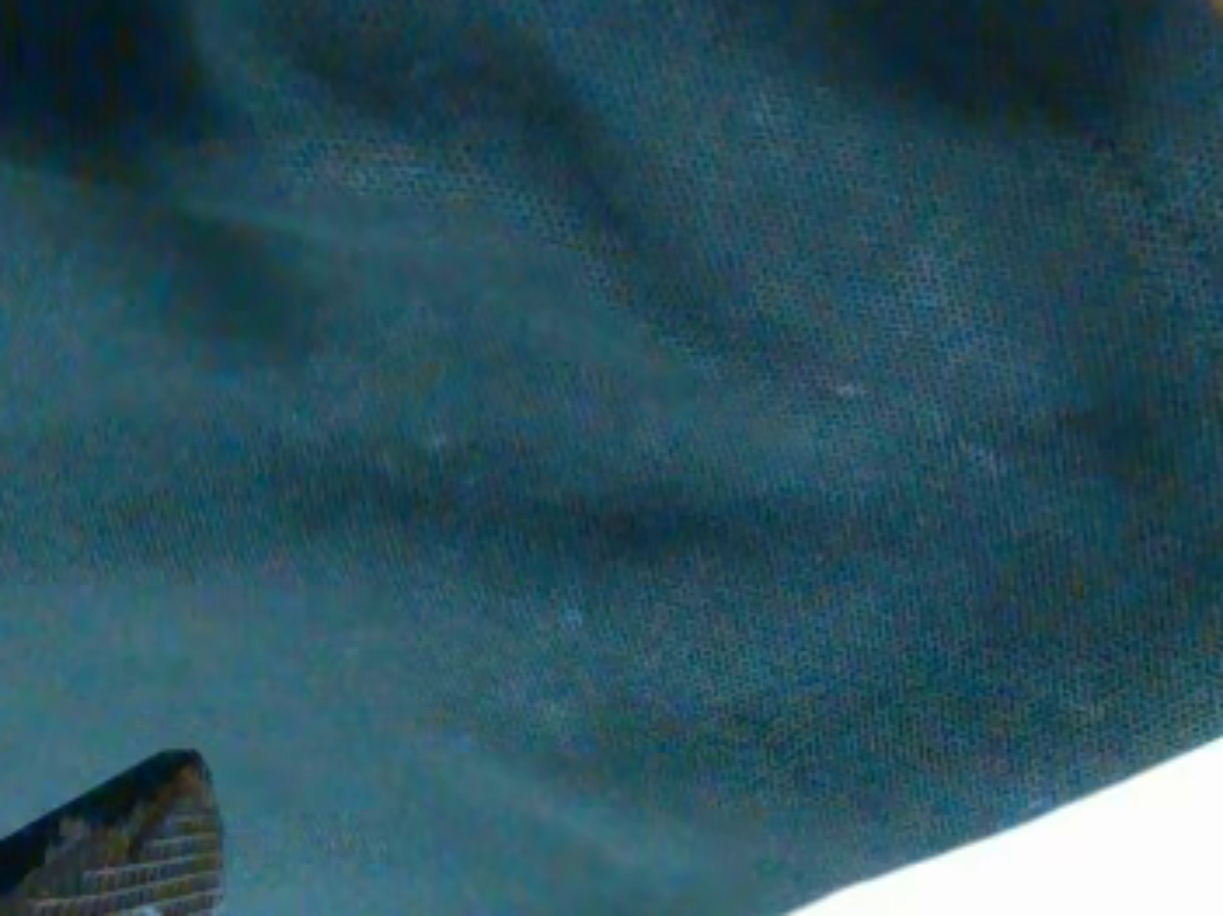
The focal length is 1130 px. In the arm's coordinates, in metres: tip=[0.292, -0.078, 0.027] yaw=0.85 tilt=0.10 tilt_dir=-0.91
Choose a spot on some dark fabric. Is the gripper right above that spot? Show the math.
Dark fabric: pixel (534, 322)
Going straight down, the gripper lands at: (746, 548)
Error right in the image ~ -0.022 m
Error up in the image ~ 0.029 m
Image right, in the arm's axes = (cos(yaw), sin(yaw)) = (cos(0.85), sin(0.85)) = (0.660, 0.751)
Image up, in the arm's axes = (-sin(yaw), cos(yaw)) = (-0.751, 0.660)
Move = error right * image right + error up * image up = -0.022 * (0.660, 0.751) + 0.029 * (-0.751, 0.660) = (-0.036, 0.003) m
Goal = tip + move = (0.292, -0.078) + (-0.036, 0.003) = (0.256, -0.075) m
Length of the move = sqrt((-0.036)**2 + 0.003**2) = 0.036 m
Lined up (within 0.02 m)? 0.036 >= 0.02, so no
